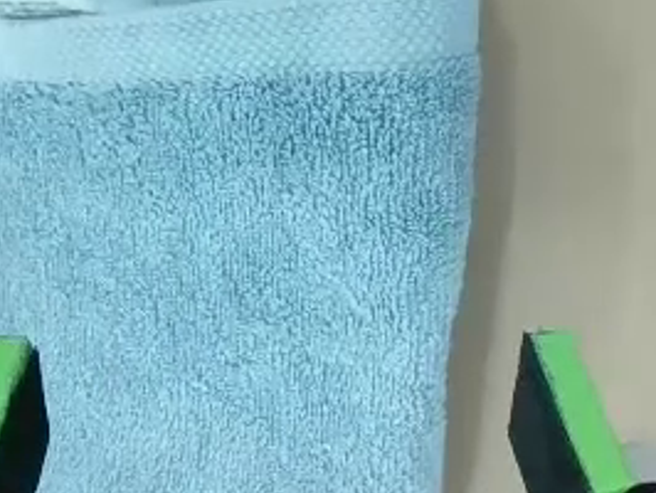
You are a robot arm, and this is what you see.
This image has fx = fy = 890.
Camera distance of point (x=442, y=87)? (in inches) 7.7
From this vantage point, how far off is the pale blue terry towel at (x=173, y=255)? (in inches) 9.1
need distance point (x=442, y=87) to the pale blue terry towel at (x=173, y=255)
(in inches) 3.3
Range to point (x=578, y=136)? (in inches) 8.7
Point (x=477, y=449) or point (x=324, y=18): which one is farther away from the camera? point (x=477, y=449)
